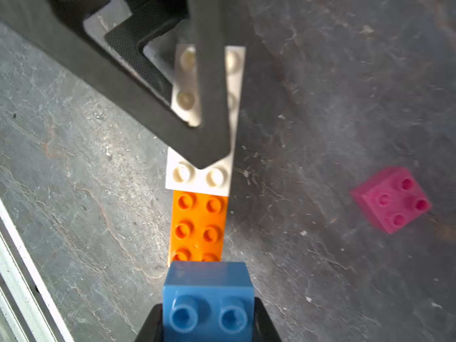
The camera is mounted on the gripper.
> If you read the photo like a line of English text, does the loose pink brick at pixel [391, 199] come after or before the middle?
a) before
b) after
b
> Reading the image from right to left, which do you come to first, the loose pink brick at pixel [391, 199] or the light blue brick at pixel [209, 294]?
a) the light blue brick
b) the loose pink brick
b
